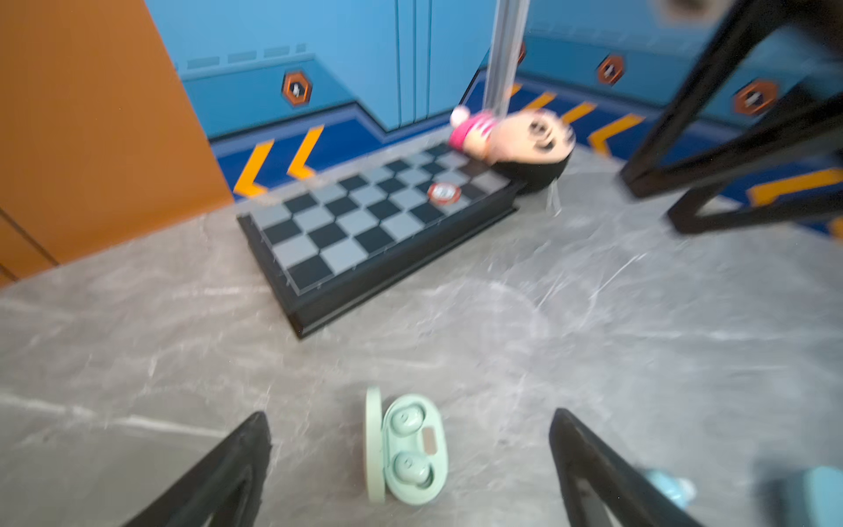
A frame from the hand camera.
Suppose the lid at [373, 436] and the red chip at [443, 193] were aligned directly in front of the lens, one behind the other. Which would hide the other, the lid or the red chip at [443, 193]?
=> the lid
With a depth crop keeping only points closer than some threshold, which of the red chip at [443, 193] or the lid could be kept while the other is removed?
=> the lid
